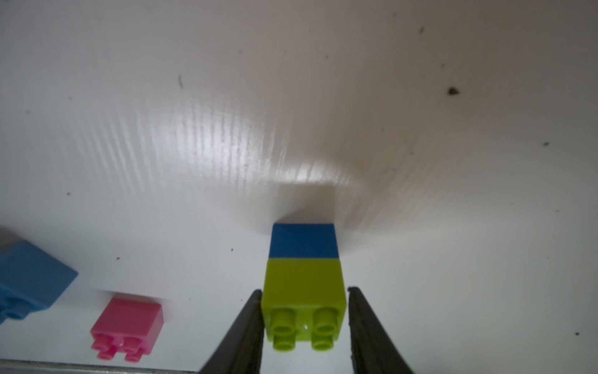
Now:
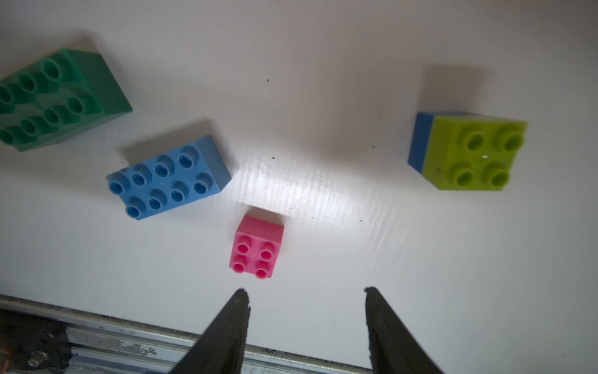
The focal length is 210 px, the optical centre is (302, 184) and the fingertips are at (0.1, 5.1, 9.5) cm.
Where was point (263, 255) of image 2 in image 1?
[129, 346]
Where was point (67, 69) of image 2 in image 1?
out of view
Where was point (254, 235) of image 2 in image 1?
[115, 331]
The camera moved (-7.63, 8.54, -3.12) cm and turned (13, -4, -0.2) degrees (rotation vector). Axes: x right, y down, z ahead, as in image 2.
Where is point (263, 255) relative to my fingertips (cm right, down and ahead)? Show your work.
Same point in image 1: (129, 346)
Lens distortion: small
Corrected for the turn = (129, 346) rotated by (-13, 4, 0.2) degrees = (115, 424)
Shift in y = 424 - 255 = 169 px
Pixels from centre = 424 - 184 = 240 px
Depth = (focal length * move down - pixels from centre * move ahead) / shift = (210 * 8.54 - 240 * (-3.12)) / 169 = (1793.4 - (-748.8)) / 169 = 2542.2 / 169 = 15.0 cm
Right of the camera ~ -2.8 cm
Down from the camera ~ 4.7 cm
From the fingertips = (right, down, depth) - fingertips = (-2.8, 4.7, 15.0) - (0.1, 5.1, 9.5) = (-2.9, -0.4, 5.5) cm
Is that point where the fingertips would close? no
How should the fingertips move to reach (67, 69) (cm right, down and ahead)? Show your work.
Same point in image 1: out of view, so can't triangulate
Depth by eye ~ 11.0 cm
Right of the camera ~ -12.4 cm
Down from the camera ~ -5.6 cm
From the fingertips = (right, down, depth) - fingertips = (-12.4, -5.6, 11.0) - (0.1, 5.1, 9.5) = (-12.5, -10.7, 1.5) cm
Is that point where the fingertips would close? no
